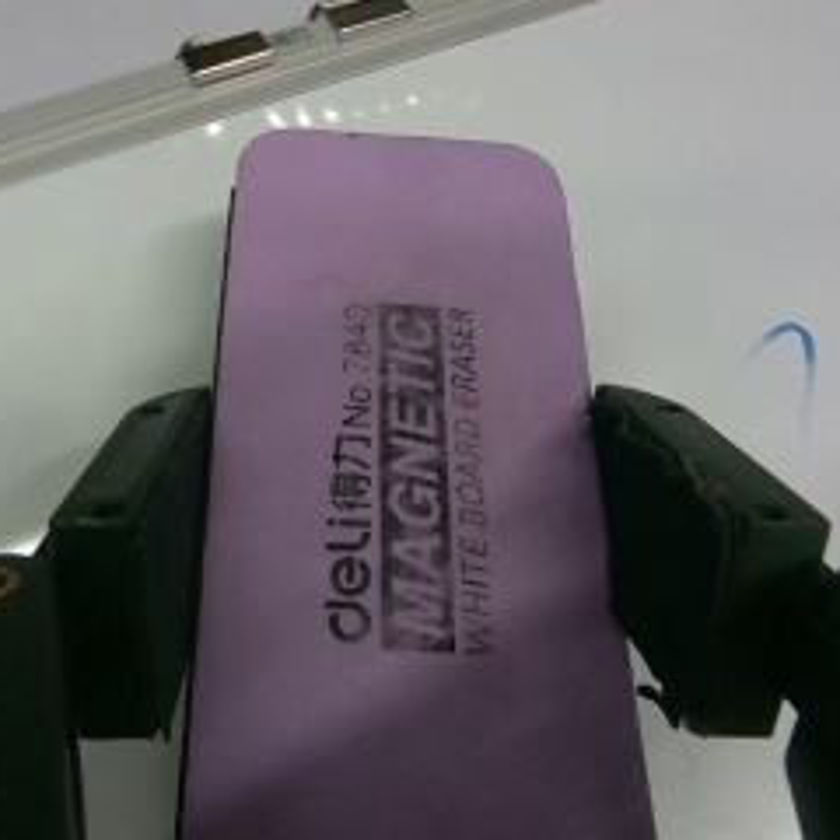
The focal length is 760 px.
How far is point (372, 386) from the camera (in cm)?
9.0
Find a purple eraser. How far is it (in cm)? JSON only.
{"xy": [414, 708], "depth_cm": 7.7}
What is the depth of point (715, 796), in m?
0.11
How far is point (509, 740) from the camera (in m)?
0.08
